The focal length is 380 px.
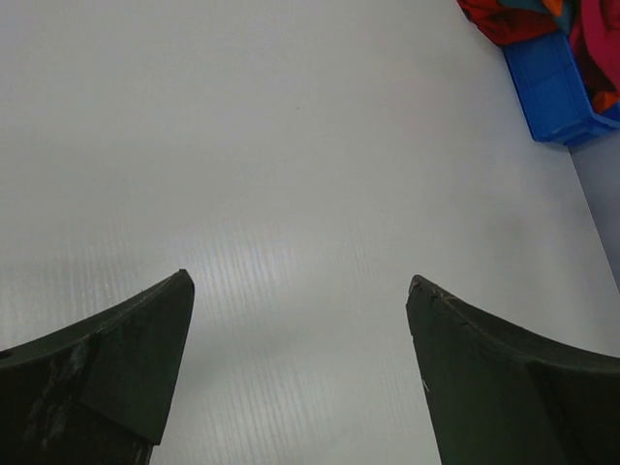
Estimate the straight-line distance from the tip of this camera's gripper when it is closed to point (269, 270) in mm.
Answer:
105

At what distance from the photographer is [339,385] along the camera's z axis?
0.260m

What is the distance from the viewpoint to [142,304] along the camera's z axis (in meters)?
0.111

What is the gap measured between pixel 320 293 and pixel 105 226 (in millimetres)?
143

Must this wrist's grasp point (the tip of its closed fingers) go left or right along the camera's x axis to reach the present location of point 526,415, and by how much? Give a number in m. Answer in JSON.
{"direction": "right", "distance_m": 0.044}

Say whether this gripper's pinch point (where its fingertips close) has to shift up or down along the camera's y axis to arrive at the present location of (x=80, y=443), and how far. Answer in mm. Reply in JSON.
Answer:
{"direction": "down", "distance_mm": 26}

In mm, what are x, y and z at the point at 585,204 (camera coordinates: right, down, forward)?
(484, -57, 664)

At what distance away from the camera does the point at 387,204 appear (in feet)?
1.118

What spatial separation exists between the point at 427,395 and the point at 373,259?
0.631ft

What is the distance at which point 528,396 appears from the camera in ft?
0.214

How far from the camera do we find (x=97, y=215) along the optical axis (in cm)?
19.9

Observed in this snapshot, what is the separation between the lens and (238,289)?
0.771 ft

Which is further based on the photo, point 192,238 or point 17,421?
point 192,238

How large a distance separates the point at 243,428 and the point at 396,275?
17.3 centimetres

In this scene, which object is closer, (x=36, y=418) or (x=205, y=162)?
(x=36, y=418)

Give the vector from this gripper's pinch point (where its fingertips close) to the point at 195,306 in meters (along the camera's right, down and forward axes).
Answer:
(-0.061, 0.021, 0.067)

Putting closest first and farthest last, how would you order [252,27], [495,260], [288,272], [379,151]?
[288,272] < [252,27] < [379,151] < [495,260]

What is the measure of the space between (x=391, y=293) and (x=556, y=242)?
0.374 metres

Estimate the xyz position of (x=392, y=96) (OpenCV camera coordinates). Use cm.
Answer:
(8.4, -14.7, 39.5)

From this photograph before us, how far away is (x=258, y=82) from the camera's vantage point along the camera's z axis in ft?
0.950

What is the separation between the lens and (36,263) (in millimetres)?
178

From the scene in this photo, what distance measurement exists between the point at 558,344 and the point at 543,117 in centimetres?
63.4

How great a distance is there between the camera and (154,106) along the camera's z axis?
0.234m

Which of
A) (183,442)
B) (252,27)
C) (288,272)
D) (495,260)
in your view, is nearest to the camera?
(183,442)

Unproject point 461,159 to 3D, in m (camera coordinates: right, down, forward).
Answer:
(0.176, -0.092, 0.445)

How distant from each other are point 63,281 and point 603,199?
32.52 inches

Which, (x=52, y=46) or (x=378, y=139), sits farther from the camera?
(x=378, y=139)
